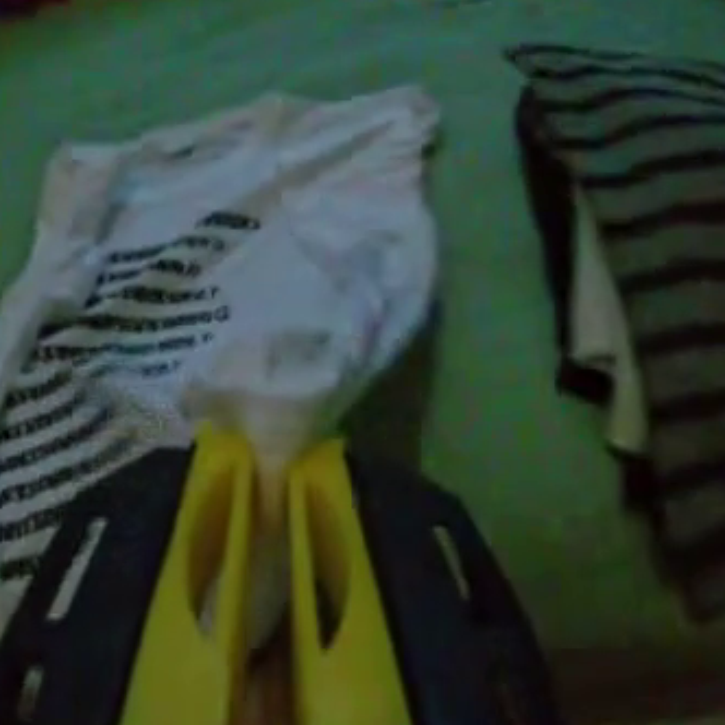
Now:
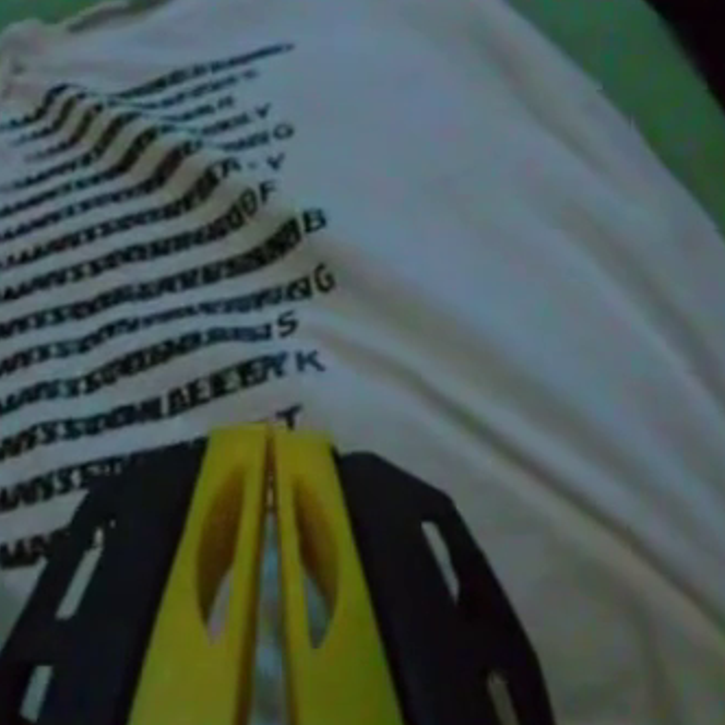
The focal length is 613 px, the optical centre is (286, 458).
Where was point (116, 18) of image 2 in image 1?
[149, 122]
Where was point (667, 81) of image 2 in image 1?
[500, 196]
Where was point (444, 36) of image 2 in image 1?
[352, 162]
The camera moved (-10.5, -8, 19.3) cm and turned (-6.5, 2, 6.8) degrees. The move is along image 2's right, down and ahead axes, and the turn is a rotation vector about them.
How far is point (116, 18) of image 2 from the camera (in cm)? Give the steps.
Same point in image 1: (149, 122)
Lens distortion: too large to triangulate
Estimated depth ~ 52.3 cm
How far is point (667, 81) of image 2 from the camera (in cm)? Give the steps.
Same point in image 1: (500, 196)
Lens distortion: too large to triangulate
Estimated depth ~ 32.4 cm
